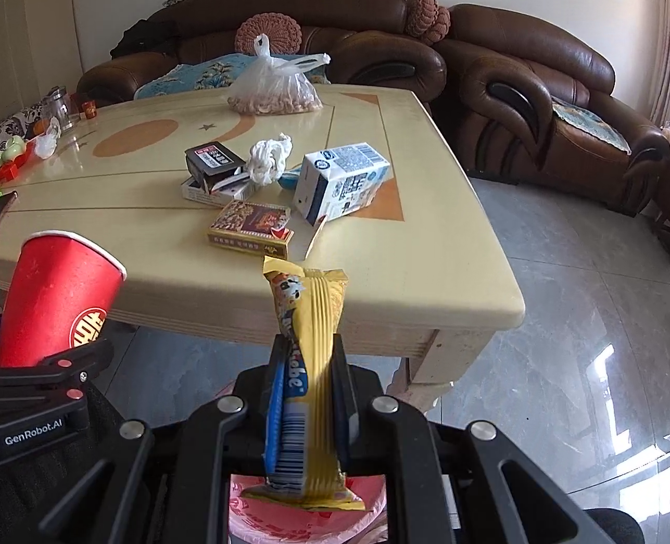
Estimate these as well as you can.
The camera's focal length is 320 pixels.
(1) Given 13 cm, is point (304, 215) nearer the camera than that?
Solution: No.
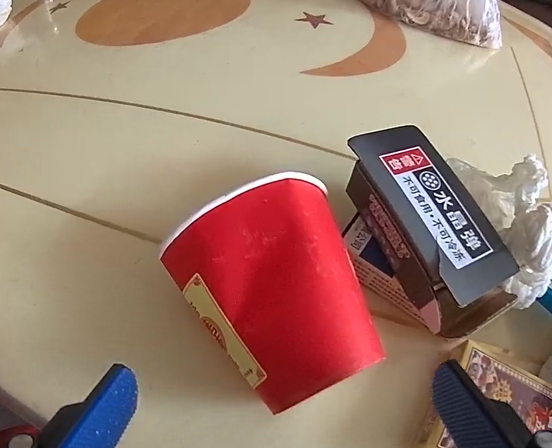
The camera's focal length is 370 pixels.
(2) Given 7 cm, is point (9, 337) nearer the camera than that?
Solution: No.
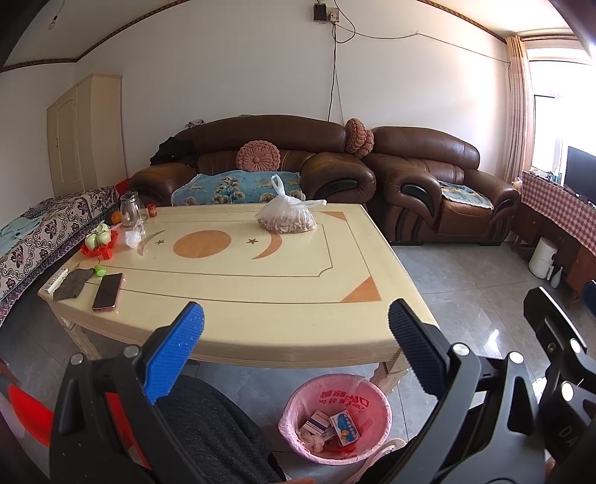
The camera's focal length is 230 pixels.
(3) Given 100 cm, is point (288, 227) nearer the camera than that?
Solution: Yes.
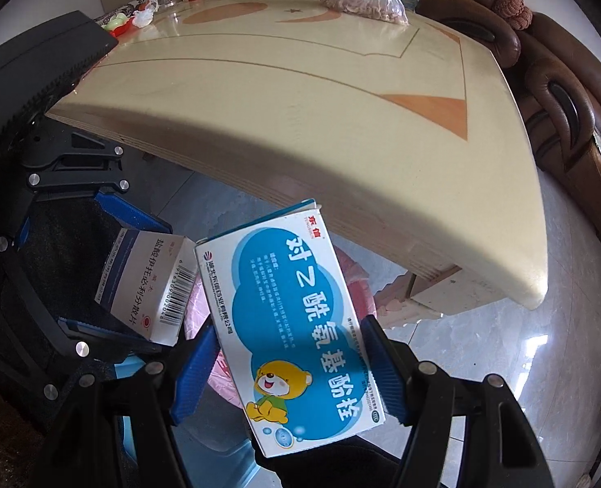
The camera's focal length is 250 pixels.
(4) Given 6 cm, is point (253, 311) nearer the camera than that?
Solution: No.
